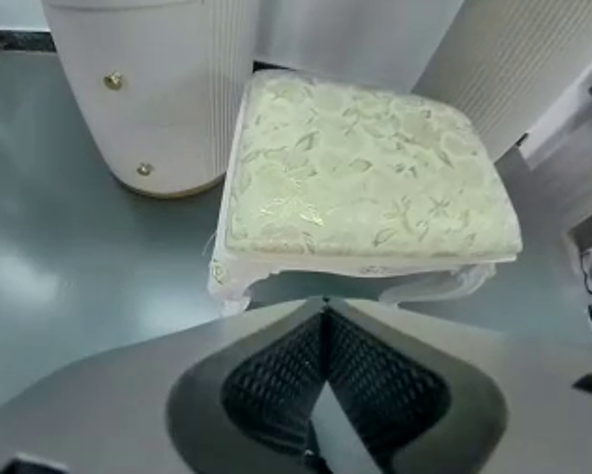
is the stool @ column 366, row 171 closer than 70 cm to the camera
Yes
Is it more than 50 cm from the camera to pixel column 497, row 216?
No
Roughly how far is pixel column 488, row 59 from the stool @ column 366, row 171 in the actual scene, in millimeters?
About 314 mm apart.
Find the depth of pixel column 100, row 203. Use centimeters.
Estimated at 63.7 cm.
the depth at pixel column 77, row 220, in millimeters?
It's roughly 615 mm from the lens.
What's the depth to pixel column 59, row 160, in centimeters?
I'd estimate 64.5 cm.
